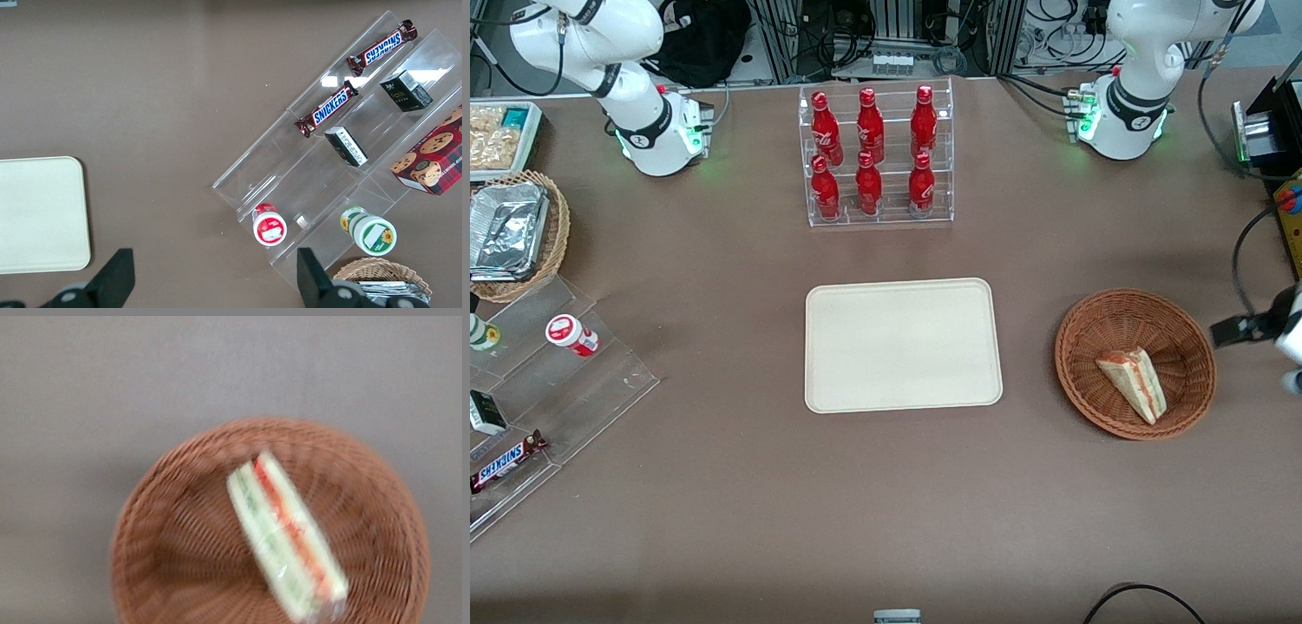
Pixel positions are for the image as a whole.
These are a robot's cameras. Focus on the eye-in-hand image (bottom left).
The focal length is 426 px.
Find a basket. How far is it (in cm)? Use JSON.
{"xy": [172, 580], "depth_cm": 44.2}
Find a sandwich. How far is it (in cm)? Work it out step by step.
Pixel: (286, 536)
Edges: (256, 559), (316, 524)
Size in pixels = sqrt((316 - 256)^2 + (559 - 524)^2) = 69 px
Real size: about 5.8 cm
Distance from the camera = focal length * real size / size in pixels = 426 * 5.8 / 69 = 35.8 cm
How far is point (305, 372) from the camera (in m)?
0.398
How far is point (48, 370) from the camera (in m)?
0.408
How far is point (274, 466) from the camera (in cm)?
38.0
